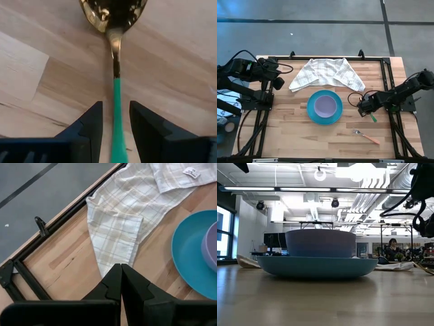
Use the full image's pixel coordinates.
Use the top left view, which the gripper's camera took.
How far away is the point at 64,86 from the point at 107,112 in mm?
44

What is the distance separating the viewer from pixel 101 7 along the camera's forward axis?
95mm

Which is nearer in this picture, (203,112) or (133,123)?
(133,123)

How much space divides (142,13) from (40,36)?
7.5cm

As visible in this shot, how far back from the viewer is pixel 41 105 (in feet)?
0.42

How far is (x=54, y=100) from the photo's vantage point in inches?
4.96

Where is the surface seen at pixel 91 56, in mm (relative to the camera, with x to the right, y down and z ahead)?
(-13, -19, 113)

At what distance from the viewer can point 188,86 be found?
0.12 m

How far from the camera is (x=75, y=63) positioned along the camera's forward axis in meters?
0.11

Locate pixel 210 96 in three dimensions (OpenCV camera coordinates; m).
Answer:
(0.087, 0.013, 0.128)

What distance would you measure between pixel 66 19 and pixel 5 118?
0.11 meters

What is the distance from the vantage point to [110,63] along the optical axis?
11.5 cm

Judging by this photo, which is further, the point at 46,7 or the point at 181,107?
the point at 181,107

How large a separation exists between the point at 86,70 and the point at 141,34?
4.9 cm

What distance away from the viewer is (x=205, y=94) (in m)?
0.13

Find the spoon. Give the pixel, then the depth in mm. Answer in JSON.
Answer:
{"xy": [114, 54], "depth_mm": 109}

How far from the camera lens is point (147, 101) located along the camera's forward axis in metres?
0.13

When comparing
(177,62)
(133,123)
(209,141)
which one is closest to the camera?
(209,141)
